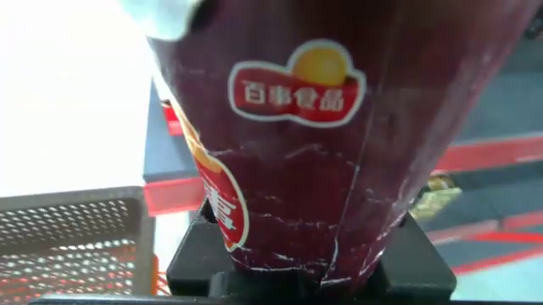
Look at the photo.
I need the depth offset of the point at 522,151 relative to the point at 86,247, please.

~0.060 meters

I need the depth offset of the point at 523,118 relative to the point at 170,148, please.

~0.137 meters

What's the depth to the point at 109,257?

~0.379 meters

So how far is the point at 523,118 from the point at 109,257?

~0.701 meters

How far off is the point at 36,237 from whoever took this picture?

~0.358 meters

